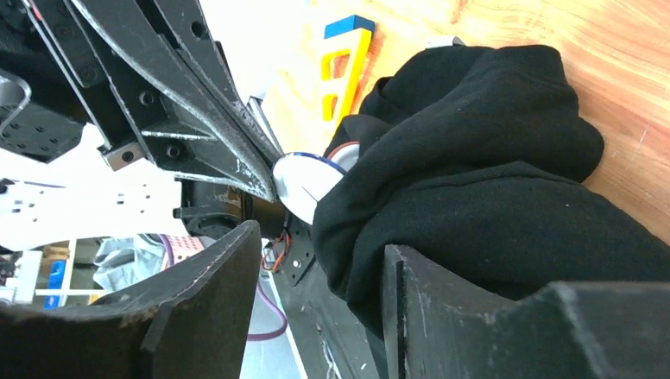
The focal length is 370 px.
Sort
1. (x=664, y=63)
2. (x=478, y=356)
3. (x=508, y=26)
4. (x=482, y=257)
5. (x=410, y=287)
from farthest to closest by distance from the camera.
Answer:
(x=508, y=26) > (x=664, y=63) > (x=482, y=257) > (x=410, y=287) > (x=478, y=356)

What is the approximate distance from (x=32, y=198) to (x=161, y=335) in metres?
0.452

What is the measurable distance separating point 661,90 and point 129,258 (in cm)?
93.0

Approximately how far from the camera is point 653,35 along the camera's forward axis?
223 mm

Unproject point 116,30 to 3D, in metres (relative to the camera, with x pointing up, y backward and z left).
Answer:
(0.063, -0.144, 0.087)

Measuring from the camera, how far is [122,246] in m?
0.882

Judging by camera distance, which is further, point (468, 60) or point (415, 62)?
point (415, 62)

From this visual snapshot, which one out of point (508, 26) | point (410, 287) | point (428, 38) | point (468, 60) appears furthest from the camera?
point (428, 38)

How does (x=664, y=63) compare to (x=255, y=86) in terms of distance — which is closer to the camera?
(x=664, y=63)

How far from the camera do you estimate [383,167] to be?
132mm

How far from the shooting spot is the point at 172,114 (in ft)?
0.585

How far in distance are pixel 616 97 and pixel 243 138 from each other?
0.234m

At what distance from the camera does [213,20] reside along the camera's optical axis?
61.7 centimetres

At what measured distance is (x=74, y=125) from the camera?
0.822 ft

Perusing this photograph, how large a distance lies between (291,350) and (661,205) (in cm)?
40.4

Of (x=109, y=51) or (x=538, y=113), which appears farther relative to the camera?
(x=538, y=113)

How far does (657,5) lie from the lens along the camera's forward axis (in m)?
0.225

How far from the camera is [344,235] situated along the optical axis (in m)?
0.138

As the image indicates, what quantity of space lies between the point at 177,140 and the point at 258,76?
1.844 feet

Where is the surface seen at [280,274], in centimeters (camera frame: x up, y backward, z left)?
(-12.0, -52.2, 7.7)

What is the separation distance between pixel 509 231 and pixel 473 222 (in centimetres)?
1.3

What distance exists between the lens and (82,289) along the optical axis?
12.676 feet

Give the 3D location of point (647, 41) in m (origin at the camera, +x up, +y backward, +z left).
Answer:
(0.090, -0.225, -0.191)
